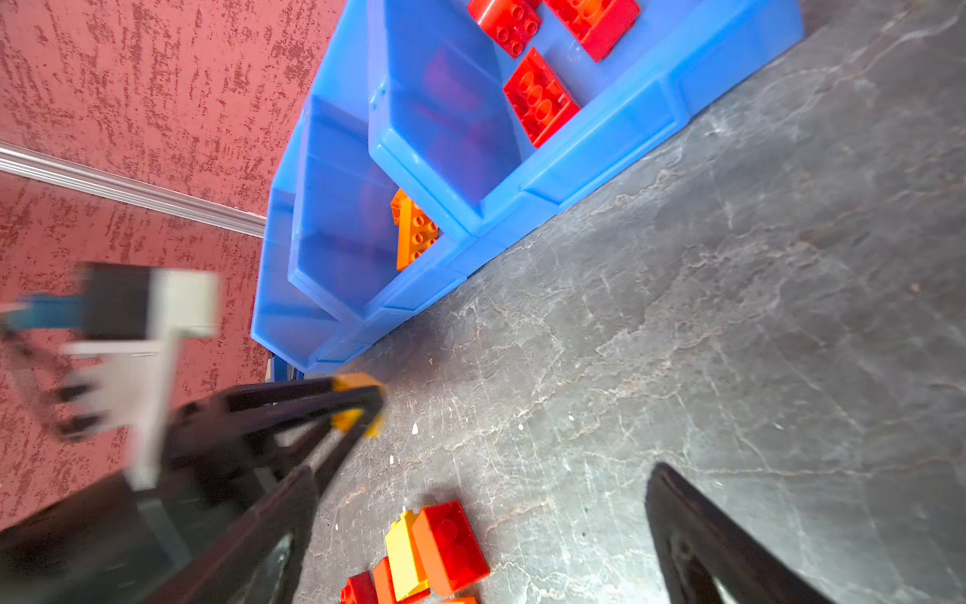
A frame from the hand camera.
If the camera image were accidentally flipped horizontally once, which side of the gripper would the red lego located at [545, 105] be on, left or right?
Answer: left
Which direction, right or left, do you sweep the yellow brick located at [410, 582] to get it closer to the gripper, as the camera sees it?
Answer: right
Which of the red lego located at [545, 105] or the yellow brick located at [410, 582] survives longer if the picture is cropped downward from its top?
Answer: the yellow brick
